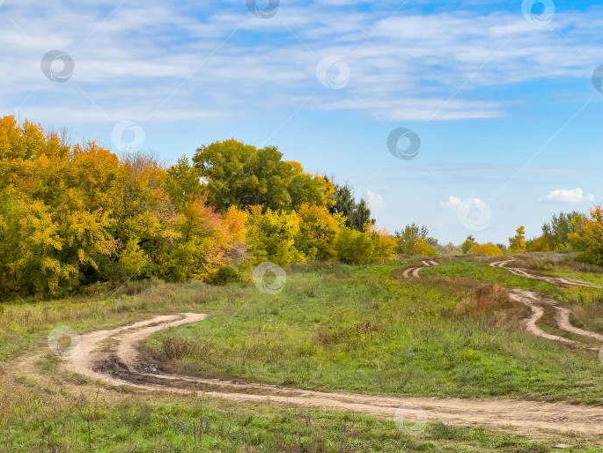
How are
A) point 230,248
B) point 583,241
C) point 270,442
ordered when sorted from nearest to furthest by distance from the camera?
point 270,442, point 230,248, point 583,241

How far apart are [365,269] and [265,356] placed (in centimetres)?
3900

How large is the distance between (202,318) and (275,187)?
4987cm

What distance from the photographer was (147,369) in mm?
19383

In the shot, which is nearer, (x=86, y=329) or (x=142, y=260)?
(x=86, y=329)

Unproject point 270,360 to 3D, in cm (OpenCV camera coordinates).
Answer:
(-108, 469, 2019)

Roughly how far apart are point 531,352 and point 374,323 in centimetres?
801

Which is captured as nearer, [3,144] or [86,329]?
[86,329]

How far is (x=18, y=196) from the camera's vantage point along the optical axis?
4728 cm

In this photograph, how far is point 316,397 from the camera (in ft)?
50.0

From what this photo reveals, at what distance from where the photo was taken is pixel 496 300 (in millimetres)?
32928

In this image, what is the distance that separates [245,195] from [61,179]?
101 feet

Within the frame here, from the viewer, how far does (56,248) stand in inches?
1550

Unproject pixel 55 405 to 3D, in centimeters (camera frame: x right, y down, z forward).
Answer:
(-564, 412, 1336)

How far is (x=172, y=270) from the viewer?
154ft

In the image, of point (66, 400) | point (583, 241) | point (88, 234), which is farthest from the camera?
point (583, 241)

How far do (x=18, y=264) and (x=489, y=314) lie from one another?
101 ft

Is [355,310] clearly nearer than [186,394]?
No

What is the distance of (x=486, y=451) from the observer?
10.1 metres

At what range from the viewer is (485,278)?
160 ft

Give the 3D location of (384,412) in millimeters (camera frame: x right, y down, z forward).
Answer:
(1928, 4335, 13278)

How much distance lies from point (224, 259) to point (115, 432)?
38249mm

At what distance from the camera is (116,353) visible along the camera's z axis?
69.7ft
